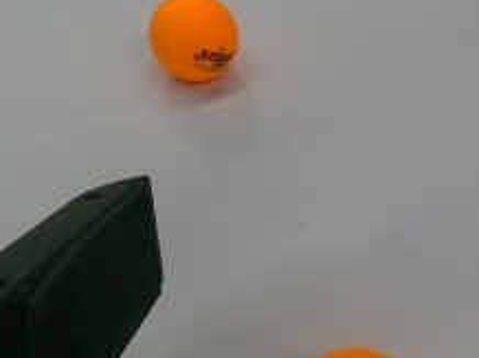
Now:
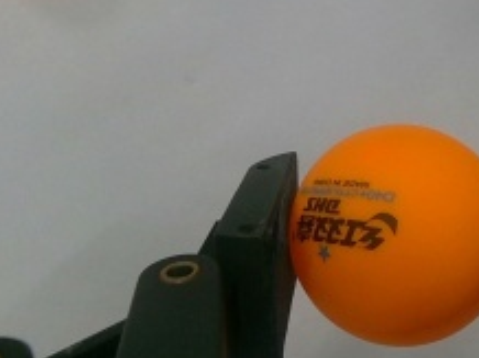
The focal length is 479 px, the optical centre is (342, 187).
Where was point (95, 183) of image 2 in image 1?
[188, 313]
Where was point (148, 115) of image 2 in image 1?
[254, 253]
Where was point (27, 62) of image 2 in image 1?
[159, 177]
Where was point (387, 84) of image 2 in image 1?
out of view
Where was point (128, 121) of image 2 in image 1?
[234, 255]
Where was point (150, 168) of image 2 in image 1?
[244, 309]
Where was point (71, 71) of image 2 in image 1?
[195, 194]
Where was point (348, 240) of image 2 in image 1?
moved
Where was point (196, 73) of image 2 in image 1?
[309, 219]
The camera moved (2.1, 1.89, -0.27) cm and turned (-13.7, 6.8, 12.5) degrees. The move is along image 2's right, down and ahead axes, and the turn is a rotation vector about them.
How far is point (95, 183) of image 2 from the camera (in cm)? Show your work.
In image 1: (188, 313)
Lens distortion: small
Without the rotation = (188, 313) rotated by (13.7, -6.8, -12.5) degrees = (150, 235)
Disparity in x = 150 - 95 = 55 px
Pixels from centre = 150 - 342 = -192 px
Depth = (focal length * move right - pixels from centre * move ahead) / disparity = (479 * 2.1 - (-192) * (-0.27)) / 55 = (1005.9 - 51.84) / 55 = 954.06 / 55 = 17.3 cm
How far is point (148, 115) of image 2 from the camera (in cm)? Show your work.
In image 1: (254, 253)
Lens distortion: small
Without the rotation = (254, 253) rotated by (13.7, -6.8, -12.5) degrees = (199, 163)
Disparity in x = 199 - 148 = 51 px
Pixels from centre = 199 - 342 = -143 px
Depth = (focal length * move right - pixels from centre * move ahead) / disparity = (479 * 2.1 - (-143) * (-0.27)) / 51 = (1005.9 - 38.61) / 51 = 967.29 / 51 = 19.0 cm
